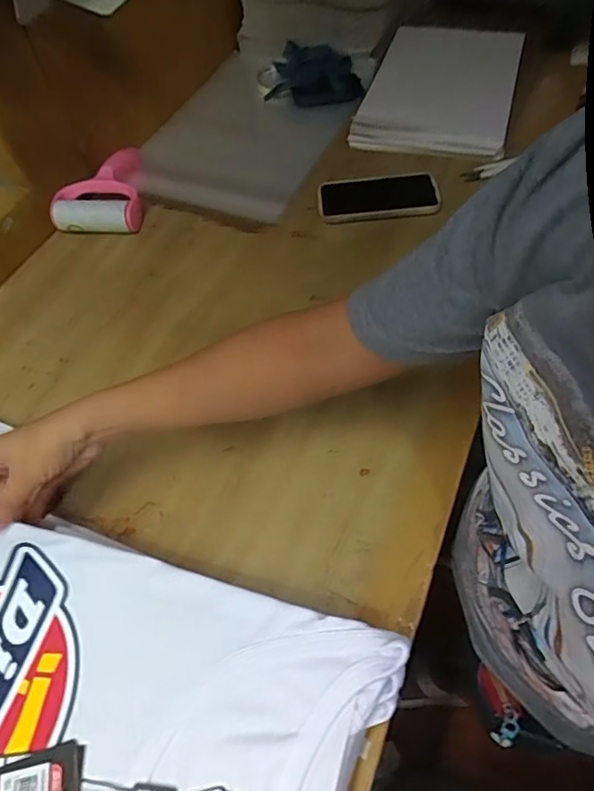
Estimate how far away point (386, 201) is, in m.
0.690
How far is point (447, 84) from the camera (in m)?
0.803
